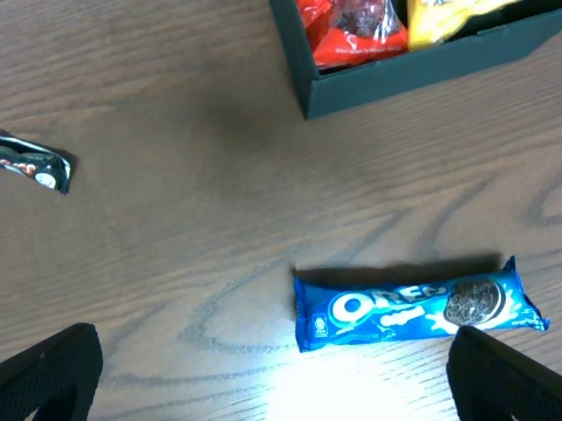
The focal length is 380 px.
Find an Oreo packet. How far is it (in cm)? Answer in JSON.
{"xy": [347, 316], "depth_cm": 27.9}
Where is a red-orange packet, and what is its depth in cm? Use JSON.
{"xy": [357, 34], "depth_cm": 28.2}
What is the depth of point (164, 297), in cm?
32.4
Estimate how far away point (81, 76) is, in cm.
34.7
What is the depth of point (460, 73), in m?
0.325
